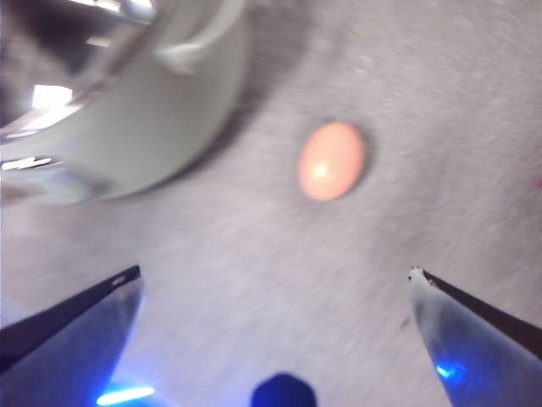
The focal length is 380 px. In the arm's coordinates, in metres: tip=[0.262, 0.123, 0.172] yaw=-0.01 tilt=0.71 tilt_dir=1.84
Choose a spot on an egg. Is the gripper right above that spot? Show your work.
Egg: at (330, 167)
Going straight down, the gripper lands at: (323, 301)
Error right in the picture: about 0.011 m
Error up in the picture: about 0.091 m
Picture right, in the arm's axes = (cos(yaw), sin(yaw)) = (cos(-0.01), sin(-0.01)) = (1.000, -0.010)
Picture up, in the arm's axes = (-sin(yaw), cos(yaw)) = (0.010, 1.000)
Move = error right * picture right + error up * picture up = 0.011 * (1.000, -0.010) + 0.091 * (0.010, 1.000) = (0.012, 0.091) m
Goal = tip + move = (0.262, 0.123) + (0.012, 0.091) = (0.274, 0.214) m
Distance to move = sqrt(0.012^2 + 0.091^2) = 0.092 m
Lined up (within 0.02 m)? 0.092 >= 0.02, so no
